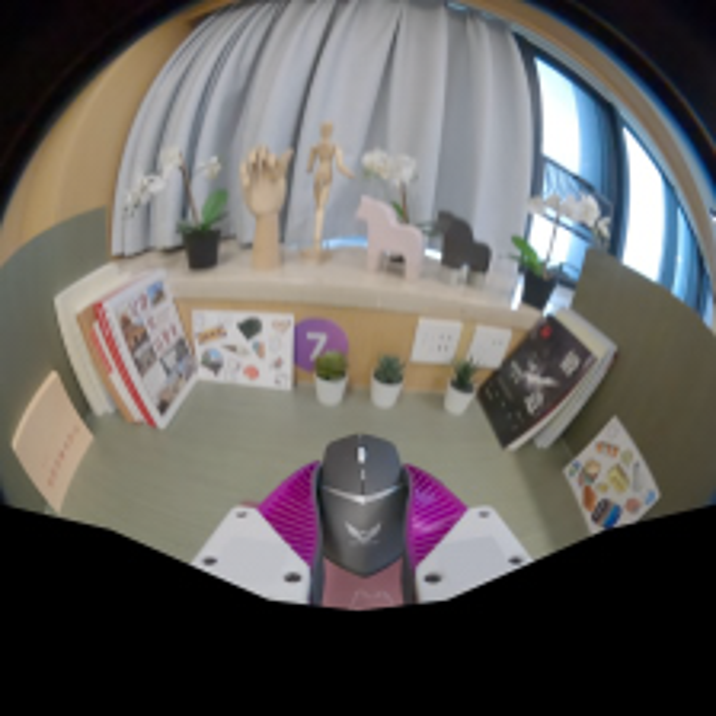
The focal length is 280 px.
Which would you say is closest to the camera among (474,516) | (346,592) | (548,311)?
(474,516)

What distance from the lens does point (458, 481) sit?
1.297ft

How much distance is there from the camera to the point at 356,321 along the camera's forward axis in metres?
0.502

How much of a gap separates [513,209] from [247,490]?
3.345ft

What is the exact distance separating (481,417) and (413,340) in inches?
8.53

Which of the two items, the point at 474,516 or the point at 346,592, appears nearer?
the point at 474,516

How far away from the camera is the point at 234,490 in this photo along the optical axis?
0.338 metres

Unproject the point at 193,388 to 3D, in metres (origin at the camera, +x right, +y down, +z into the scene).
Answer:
(-0.341, 0.064, 0.503)

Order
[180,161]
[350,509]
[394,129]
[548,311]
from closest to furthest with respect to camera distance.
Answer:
[350,509] < [180,161] < [548,311] < [394,129]

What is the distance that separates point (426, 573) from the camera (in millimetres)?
61

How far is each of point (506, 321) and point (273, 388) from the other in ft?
1.610

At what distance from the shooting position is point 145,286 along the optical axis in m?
0.367

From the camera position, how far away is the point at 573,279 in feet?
3.274

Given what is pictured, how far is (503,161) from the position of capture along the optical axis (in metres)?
0.640

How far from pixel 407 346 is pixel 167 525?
0.514m

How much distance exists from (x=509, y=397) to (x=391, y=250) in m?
0.373

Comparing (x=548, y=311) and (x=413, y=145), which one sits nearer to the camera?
(x=548, y=311)

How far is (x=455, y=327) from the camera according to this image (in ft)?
1.675

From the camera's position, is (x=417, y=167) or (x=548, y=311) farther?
(x=417, y=167)

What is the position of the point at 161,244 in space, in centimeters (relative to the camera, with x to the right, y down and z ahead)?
(-54.8, -31.3, 58.2)

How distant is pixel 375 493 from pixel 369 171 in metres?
0.583

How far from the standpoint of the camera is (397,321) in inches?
19.85

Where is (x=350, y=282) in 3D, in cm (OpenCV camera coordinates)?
(-1.5, -13.0, 48.0)
